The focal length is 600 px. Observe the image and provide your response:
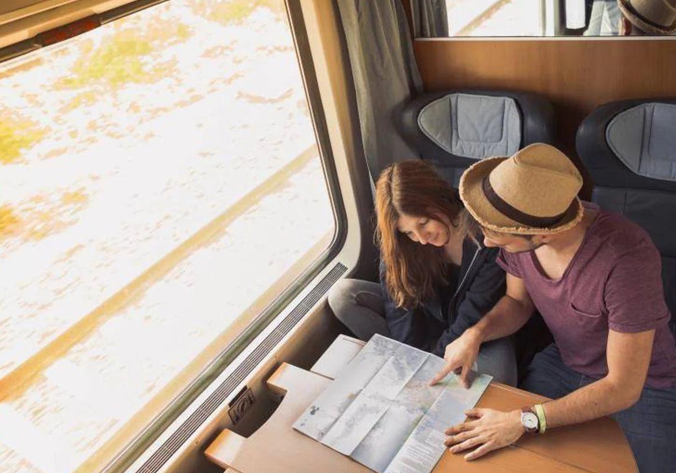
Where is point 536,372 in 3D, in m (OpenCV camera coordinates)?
(0.70, 0.48, 2.13)

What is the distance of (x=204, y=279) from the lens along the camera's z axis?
3.05 metres

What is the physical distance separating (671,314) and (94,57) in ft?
7.29

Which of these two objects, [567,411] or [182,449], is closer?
[567,411]

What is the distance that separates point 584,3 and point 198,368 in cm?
213

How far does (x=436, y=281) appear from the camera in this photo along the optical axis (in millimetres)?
2223

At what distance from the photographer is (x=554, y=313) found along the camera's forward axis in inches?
74.1

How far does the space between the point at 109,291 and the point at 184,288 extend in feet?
1.32

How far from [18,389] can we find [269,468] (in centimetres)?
117

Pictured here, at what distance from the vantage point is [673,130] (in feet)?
6.69

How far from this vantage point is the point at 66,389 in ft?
8.06

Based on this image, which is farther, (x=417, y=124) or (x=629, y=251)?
(x=417, y=124)

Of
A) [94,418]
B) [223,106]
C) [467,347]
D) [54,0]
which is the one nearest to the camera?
[54,0]

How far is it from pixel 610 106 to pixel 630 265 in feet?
2.75

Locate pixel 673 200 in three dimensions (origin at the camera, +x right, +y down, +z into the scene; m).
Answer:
(1.17, -0.13, 2.10)

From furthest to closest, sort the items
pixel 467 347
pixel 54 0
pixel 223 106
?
pixel 223 106 → pixel 467 347 → pixel 54 0

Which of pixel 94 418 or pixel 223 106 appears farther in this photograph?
pixel 223 106

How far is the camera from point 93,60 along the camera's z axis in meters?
2.05

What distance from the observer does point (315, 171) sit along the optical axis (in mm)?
3074

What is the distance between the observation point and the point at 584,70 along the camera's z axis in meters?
2.43

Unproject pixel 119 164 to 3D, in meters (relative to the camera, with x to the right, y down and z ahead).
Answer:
(-0.88, -0.29, 2.42)

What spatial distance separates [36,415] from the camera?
2.35 metres

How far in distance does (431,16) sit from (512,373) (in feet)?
5.41
